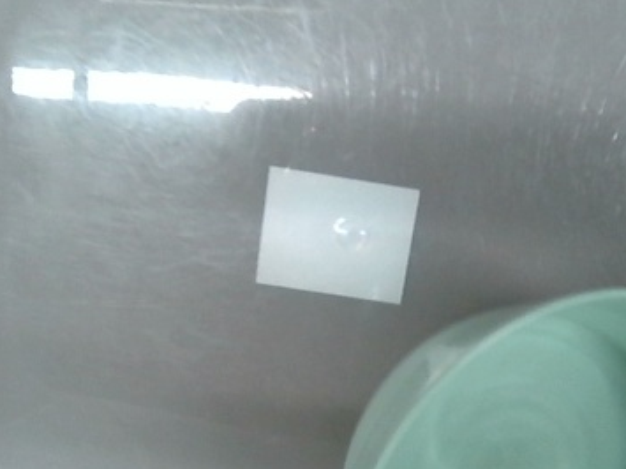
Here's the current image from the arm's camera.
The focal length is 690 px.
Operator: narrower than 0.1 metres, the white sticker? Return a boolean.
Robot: True
